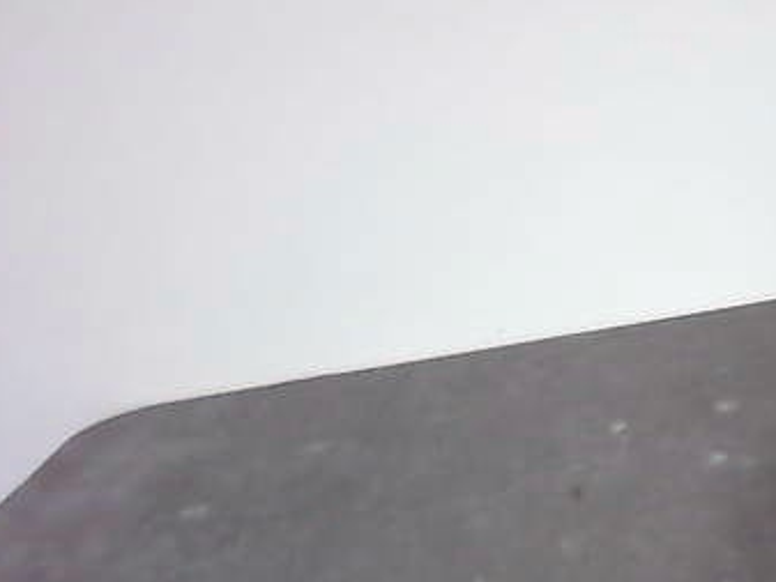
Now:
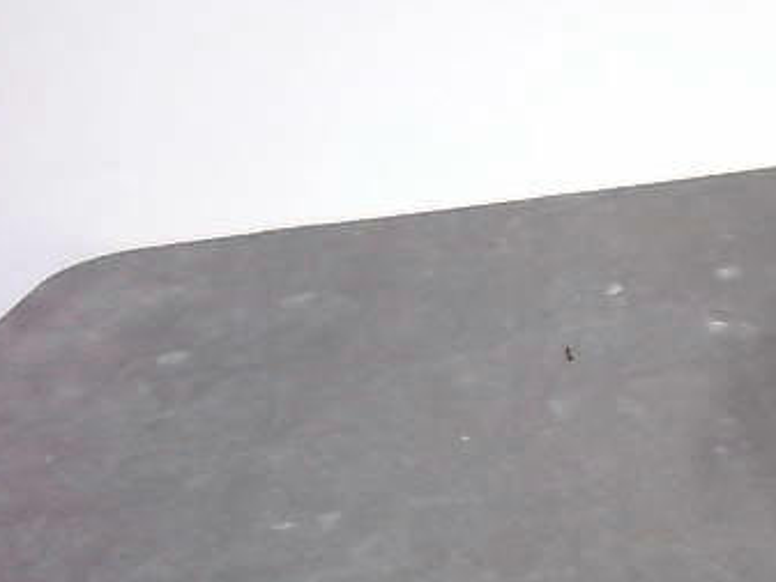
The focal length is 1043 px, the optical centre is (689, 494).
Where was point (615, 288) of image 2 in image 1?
[619, 425]
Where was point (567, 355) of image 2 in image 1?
[576, 494]
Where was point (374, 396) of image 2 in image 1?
[390, 542]
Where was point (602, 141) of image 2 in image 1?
[602, 284]
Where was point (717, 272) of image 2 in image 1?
[716, 406]
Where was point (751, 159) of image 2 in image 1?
[744, 295]
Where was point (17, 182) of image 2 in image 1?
[46, 345]
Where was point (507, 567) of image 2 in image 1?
out of view
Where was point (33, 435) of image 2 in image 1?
out of view
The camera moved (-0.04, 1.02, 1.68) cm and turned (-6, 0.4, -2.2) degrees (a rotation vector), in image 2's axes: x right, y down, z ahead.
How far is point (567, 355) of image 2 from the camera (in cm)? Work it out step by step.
In image 1: (576, 494)
Lens distortion: small
Corrected for the turn = (576, 494) rotated by (6, -0.4, 2.2) degrees = (570, 380)
Parallax in y = 380 - 355 = 25 px
Pixels from centre = 380 - 494 = -114 px
Depth = (focal length × move down - pixels from centre × move ahead) / parallax = (1043 × 1.02 - (-114) × 1.68) / 25 = (1063.86 - (-191.52)) / 25 = 1255.38 / 25 = 50.2 cm
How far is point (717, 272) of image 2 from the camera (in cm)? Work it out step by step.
In image 1: (716, 406)
Lens distortion: small
Corrected for the turn = (716, 406) rotated by (6, -0.4, 2.2) degrees = (715, 296)
Parallax in y = 296 - 272 = 24 px
Pixels from centre = 296 - 494 = -198 px
Depth = (focal length × move down - pixels from centre × move ahead) / parallax = (1043 × 1.02 - (-198) × 1.68) / 24 = (1063.86 - (-332.64)) / 24 = 1396.5 / 24 = 58.2 cm
